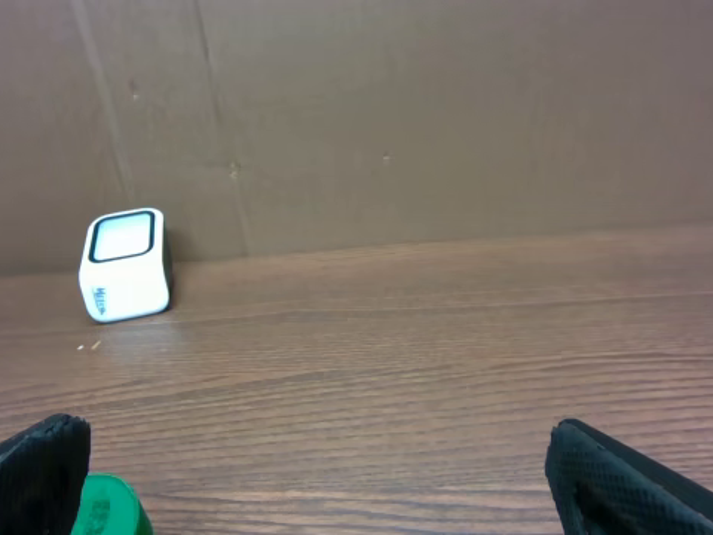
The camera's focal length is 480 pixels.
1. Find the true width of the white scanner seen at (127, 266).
approx. 94 mm
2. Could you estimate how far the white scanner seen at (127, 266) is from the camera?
approx. 513 mm
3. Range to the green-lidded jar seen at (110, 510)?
approx. 207 mm
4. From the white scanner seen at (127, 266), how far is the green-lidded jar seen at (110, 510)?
approx. 343 mm
